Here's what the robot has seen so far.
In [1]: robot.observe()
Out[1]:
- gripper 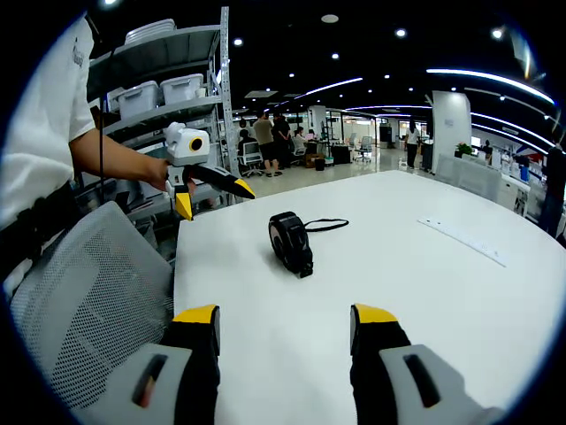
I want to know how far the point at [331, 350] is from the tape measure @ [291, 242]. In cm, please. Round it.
Roughly 17 cm

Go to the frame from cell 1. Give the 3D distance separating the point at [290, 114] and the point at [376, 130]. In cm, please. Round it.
Roughly 294 cm

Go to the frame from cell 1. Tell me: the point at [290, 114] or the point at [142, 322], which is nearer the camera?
The point at [142, 322]

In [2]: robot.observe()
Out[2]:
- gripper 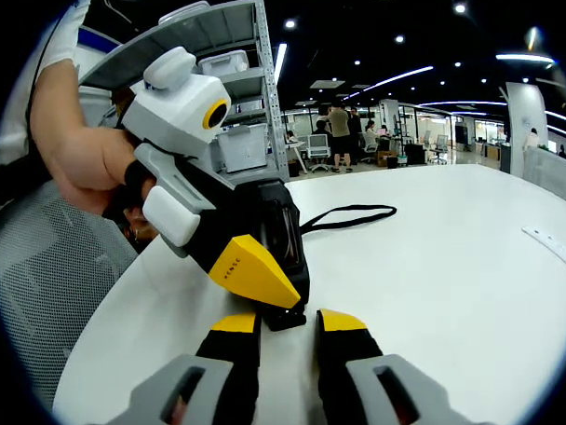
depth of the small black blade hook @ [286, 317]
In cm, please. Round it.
Roughly 11 cm

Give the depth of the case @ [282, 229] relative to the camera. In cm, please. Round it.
Roughly 12 cm

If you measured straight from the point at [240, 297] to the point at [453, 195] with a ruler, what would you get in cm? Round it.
Roughly 40 cm

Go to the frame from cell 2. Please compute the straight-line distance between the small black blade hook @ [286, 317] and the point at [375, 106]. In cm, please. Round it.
Roughly 660 cm

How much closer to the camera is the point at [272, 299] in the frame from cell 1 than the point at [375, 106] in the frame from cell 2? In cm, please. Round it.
476 cm

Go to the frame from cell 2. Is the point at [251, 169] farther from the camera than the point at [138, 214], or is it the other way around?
The point at [251, 169]

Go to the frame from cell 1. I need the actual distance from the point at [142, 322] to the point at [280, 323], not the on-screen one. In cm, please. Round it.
Roughly 20 cm

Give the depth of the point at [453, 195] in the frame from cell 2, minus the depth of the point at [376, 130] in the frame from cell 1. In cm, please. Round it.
-488 cm

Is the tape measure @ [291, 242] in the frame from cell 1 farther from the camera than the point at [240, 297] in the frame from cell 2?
Yes

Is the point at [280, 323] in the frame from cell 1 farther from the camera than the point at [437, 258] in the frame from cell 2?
Yes

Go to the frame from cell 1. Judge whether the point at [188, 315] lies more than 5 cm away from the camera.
Yes

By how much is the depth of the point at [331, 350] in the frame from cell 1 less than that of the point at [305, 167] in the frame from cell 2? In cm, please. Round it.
412 cm

